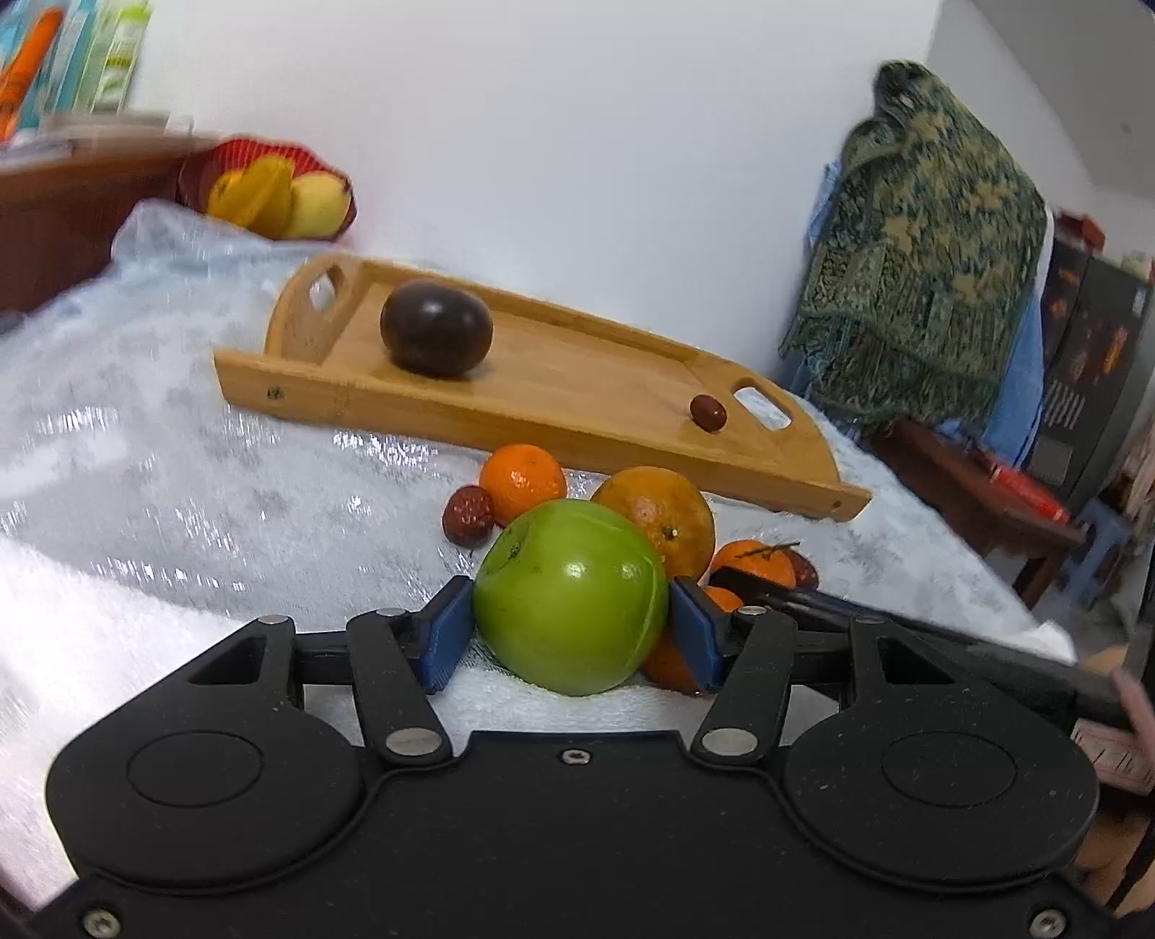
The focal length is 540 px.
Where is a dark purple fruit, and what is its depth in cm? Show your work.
Position in the image: (434, 327)
Endpoints: (423, 374), (448, 286)
Apparent size = sqrt((448 - 423)^2 + (374 - 286)^2) = 91 px
Actual size: about 5.1 cm
Distance = focal length * actual size / apparent size = 540 * 5.1 / 91 = 30.3 cm
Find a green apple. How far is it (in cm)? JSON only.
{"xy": [571, 594], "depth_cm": 13.2}
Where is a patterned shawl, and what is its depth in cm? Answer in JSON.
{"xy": [920, 278], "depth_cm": 77.2}
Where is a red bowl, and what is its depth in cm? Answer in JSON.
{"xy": [206, 167], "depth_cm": 43.2}
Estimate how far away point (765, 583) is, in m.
0.19
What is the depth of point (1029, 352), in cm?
87.7
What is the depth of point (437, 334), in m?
0.28
